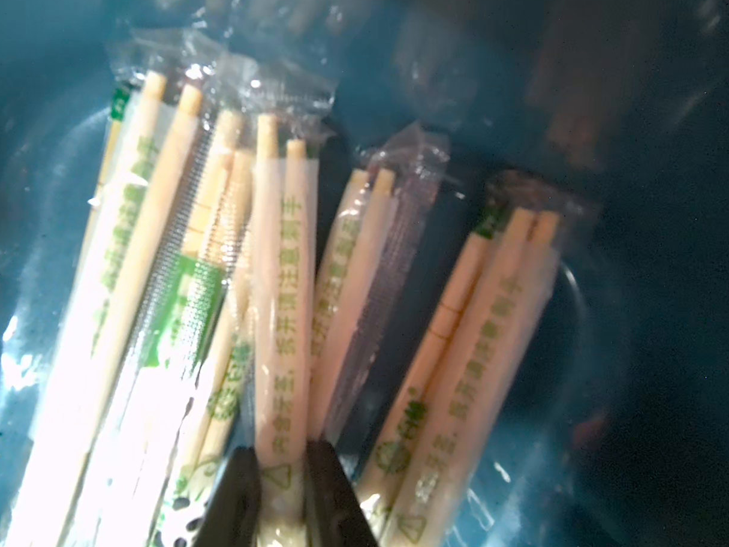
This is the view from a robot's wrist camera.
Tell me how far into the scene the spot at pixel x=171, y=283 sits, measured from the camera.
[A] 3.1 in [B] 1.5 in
A
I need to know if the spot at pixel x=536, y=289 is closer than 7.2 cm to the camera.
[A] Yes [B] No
B
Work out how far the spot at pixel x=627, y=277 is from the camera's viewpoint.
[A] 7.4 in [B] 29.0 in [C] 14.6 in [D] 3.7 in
D
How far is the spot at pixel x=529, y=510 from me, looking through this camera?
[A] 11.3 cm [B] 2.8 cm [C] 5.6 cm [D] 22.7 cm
A
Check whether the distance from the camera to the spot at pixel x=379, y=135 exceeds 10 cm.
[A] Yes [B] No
B
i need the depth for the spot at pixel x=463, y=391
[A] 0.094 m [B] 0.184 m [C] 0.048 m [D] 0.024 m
A
